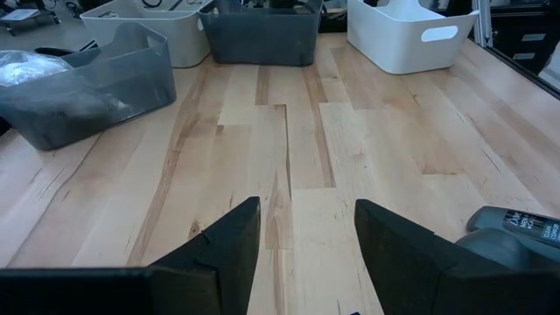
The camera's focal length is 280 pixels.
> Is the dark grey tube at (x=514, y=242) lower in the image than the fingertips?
Yes.
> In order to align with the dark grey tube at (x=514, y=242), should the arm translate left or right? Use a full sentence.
To reach the dark grey tube at (x=514, y=242), the hand has to go right.
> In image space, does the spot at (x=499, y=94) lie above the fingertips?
Yes.
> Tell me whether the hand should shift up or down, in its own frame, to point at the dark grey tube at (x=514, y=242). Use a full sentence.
To aim directly at the dark grey tube at (x=514, y=242), the end effector must shift, in its own frame, down.
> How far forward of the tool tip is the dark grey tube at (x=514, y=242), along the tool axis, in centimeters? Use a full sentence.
Counting only the direction the gripper points, the dark grey tube at (x=514, y=242) is ahead of the jaw tips by 5.6 centimeters.
